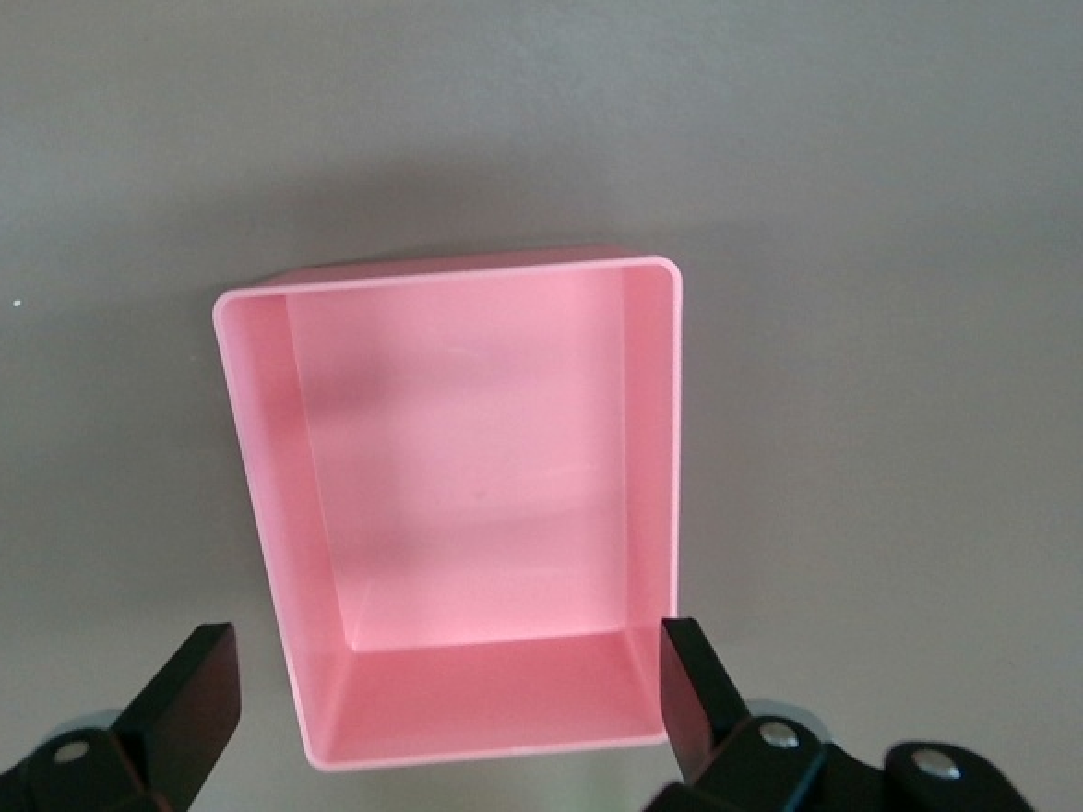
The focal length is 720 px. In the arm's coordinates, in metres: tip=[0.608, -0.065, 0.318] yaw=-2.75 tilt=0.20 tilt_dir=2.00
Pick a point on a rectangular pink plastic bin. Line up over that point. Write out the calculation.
Rectangular pink plastic bin: at (458, 423)
Going straight down, the gripper lands at: (470, 310)
Gap right in the picture: about -0.011 m
Gap up in the picture: about -0.081 m
Picture right, in the arm's axes = (cos(yaw), sin(yaw)) = (cos(-2.75), sin(-2.75)) = (-0.924, -0.382)
Picture up, in the arm's axes = (-sin(yaw), cos(yaw)) = (0.382, -0.924)
Move = gap right * picture right + gap up * picture up = -0.011 * (-0.924, -0.382) + (-0.081) * (0.382, -0.924) = (-0.021, 0.079) m
Goal = tip + move = (0.608, -0.065) + (-0.021, 0.079) = (0.587, 0.014) m
Distance to move = sqrt((-0.021)^2 + 0.079^2) = 0.082 m
Lined up before moving (within 0.02 m)? 0.082 >= 0.02, so no
